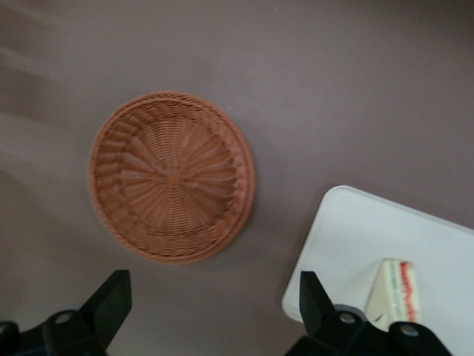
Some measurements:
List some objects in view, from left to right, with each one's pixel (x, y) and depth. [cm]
1. brown wicker basket: [172, 177], 52.9 cm
2. white cutting board: [352, 230], 51.2 cm

